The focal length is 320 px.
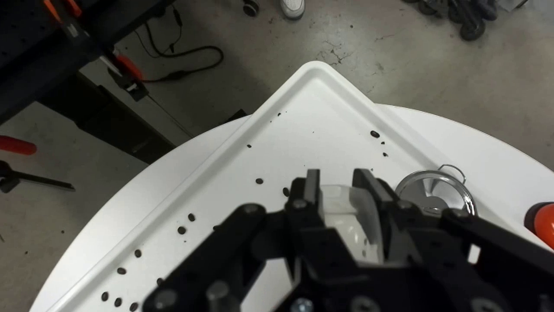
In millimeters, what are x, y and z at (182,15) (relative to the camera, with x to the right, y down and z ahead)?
(-413, -621, 1401)

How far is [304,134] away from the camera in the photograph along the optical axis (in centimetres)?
47.5

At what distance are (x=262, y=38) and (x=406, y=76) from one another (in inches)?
24.87

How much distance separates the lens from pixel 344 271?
0.279ft

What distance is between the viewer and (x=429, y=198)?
0.38 meters

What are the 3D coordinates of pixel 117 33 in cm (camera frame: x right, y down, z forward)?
(-18.1, -14.0, 36.2)

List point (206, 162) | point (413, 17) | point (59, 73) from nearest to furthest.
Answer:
1. point (59, 73)
2. point (206, 162)
3. point (413, 17)

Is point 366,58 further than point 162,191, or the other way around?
point 366,58

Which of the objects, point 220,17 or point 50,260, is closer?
point 50,260

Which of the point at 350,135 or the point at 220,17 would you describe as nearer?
the point at 350,135

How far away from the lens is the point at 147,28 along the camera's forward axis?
1.39 meters

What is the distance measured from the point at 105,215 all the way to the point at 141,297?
12.5 cm

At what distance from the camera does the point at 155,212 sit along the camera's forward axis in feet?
1.39

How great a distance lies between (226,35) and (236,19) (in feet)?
0.29

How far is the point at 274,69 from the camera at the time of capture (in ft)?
4.42

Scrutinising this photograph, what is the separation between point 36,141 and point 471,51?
6.065ft

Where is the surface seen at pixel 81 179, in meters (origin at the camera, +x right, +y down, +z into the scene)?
(-0.779, 0.092, 1.269)

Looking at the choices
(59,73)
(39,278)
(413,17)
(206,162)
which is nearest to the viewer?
(59,73)

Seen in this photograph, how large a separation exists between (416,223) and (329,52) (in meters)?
1.33

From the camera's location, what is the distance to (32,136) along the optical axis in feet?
4.28

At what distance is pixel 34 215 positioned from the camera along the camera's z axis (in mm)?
1241

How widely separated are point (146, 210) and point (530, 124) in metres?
1.47

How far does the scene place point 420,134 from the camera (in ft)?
1.57
